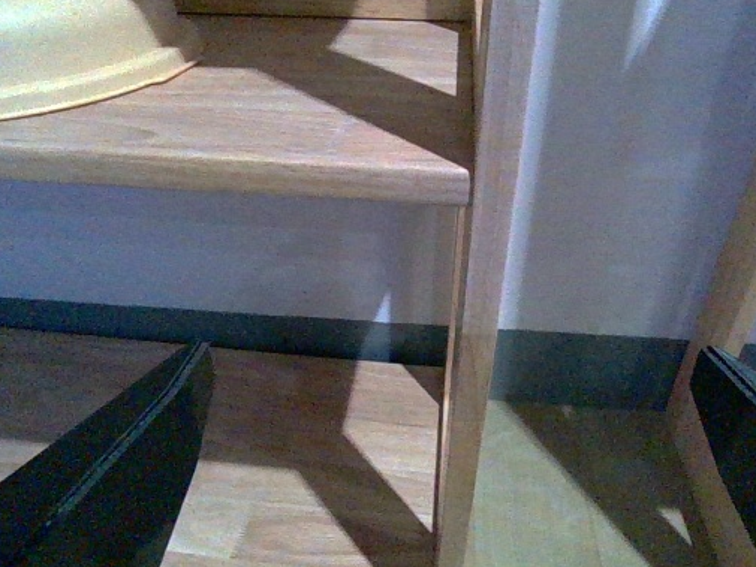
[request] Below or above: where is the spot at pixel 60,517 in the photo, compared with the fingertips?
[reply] below
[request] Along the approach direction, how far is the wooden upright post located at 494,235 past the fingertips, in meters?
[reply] 0.140 m
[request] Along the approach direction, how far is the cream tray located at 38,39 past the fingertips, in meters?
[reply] 0.205 m
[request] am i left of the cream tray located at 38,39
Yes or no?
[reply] no
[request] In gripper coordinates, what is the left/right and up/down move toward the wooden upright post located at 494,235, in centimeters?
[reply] right by 3.2 cm, down by 5.3 cm
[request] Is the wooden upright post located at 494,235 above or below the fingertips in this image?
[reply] above
